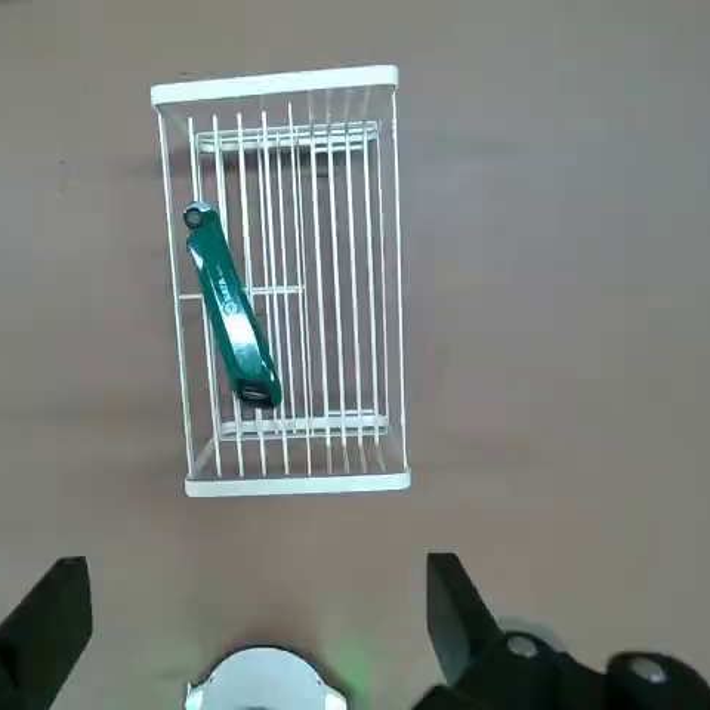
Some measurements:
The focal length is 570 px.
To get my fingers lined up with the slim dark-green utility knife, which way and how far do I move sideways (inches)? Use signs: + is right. -1.3
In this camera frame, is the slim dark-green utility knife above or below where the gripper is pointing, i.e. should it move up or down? up
